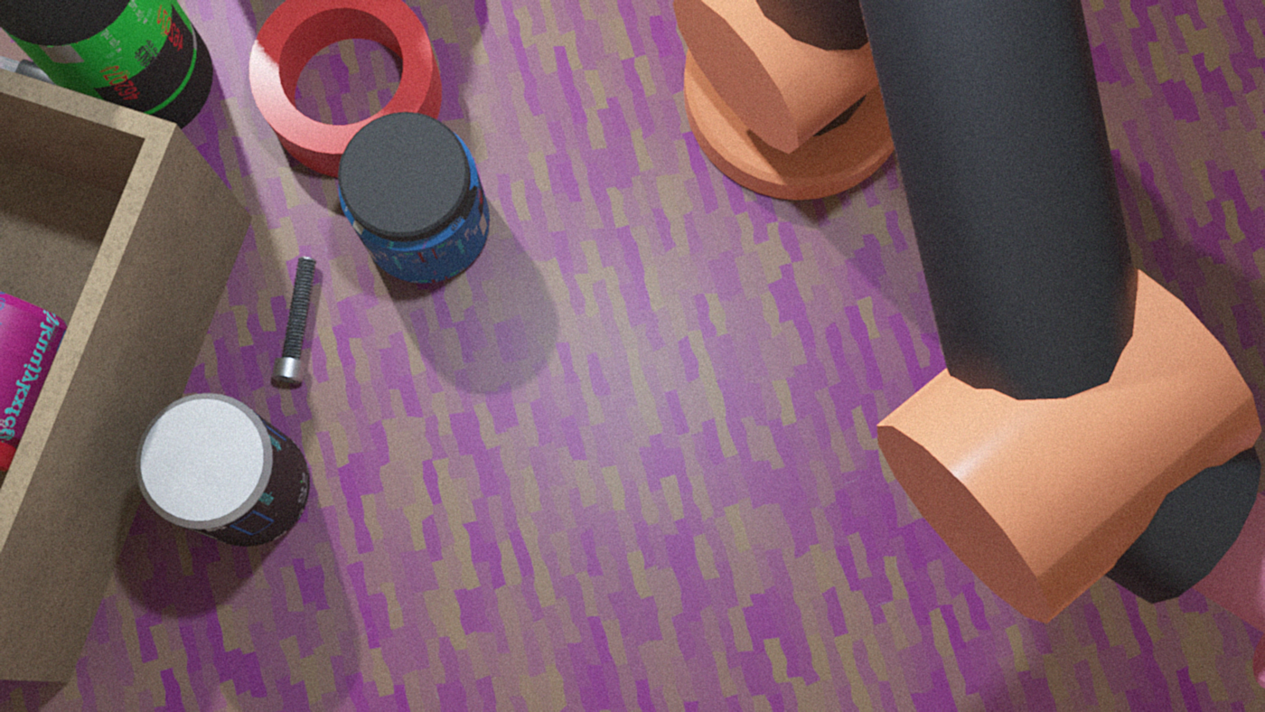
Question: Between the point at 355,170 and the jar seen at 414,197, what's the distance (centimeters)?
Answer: Looks like 3.7 centimeters.

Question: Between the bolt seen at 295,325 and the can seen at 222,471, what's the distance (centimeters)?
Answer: Looks like 14.2 centimeters.

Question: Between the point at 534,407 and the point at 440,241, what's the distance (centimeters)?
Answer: Looks like 12.5 centimeters.

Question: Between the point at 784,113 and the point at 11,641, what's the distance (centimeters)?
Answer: Looks like 49.5 centimeters.

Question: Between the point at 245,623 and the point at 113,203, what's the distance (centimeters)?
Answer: Looks like 27.6 centimeters.

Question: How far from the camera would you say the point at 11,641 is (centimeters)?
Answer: About 86.9 centimeters.

